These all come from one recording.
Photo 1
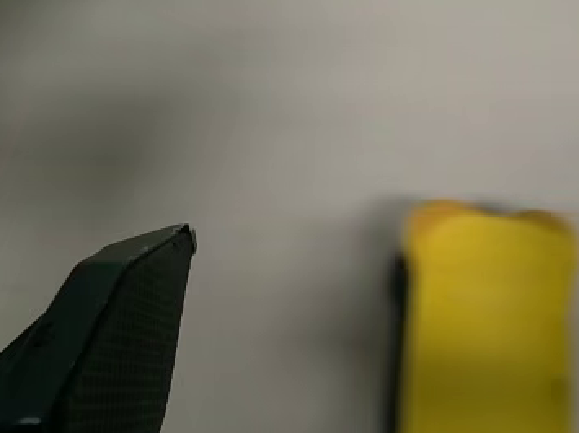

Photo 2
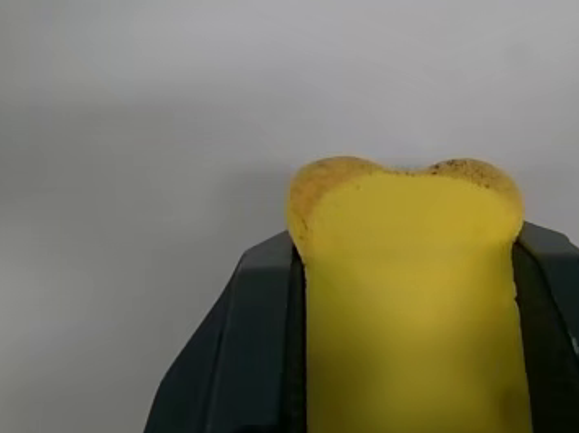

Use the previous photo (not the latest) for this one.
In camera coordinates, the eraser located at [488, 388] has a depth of 0.12 m.
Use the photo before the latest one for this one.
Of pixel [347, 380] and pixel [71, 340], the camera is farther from pixel [347, 380].
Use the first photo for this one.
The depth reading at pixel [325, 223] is 0.15 m.
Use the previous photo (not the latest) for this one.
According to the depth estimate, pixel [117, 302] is 0.07 m from the camera.
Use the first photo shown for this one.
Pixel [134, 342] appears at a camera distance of 0.08 m.
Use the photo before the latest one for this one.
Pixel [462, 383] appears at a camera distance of 0.12 m.
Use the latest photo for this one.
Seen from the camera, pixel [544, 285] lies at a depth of 0.08 m.
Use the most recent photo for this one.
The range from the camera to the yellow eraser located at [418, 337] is 0.08 m.
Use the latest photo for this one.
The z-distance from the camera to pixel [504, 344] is 0.08 m.
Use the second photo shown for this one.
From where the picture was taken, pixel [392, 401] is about 0.07 m away.
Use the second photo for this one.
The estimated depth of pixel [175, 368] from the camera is 0.07 m.
